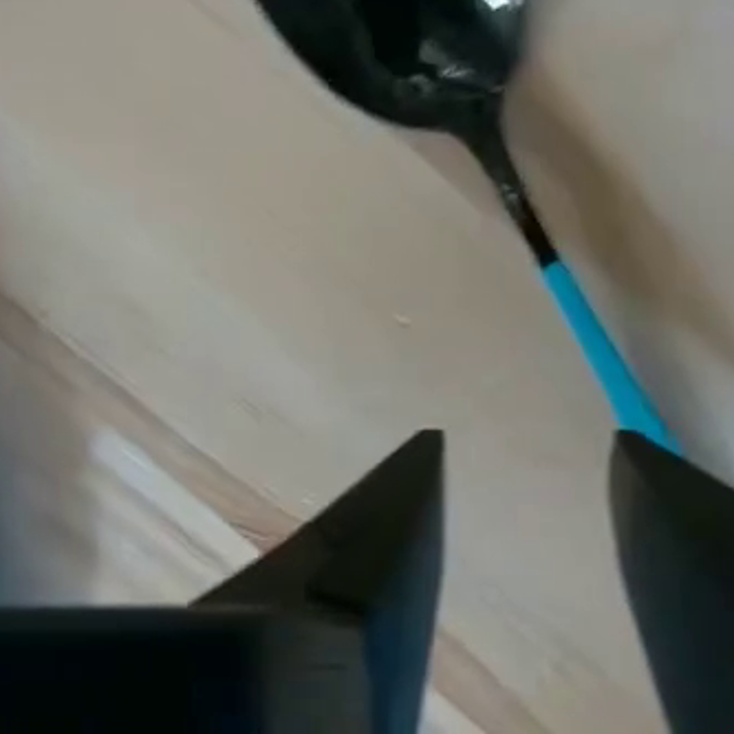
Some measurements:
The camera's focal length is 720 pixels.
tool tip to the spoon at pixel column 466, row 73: 2.6 in.
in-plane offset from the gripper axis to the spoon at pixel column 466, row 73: Left by 0.5 in / up by 2.2 in.
